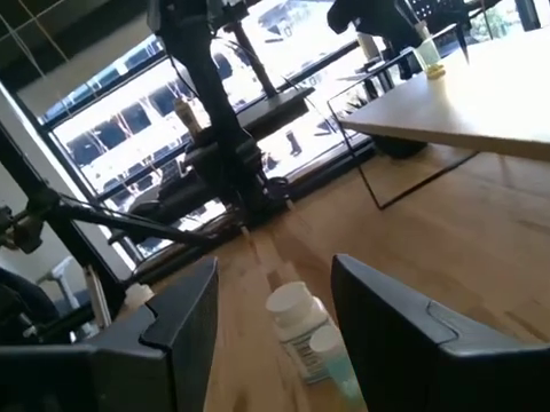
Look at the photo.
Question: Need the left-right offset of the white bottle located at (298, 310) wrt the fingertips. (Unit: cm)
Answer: Right: 3.4 centimetres

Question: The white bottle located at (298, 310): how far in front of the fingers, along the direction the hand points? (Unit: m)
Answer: 0.167 metres

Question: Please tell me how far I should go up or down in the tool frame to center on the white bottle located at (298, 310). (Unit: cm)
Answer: Down: 13.6 centimetres

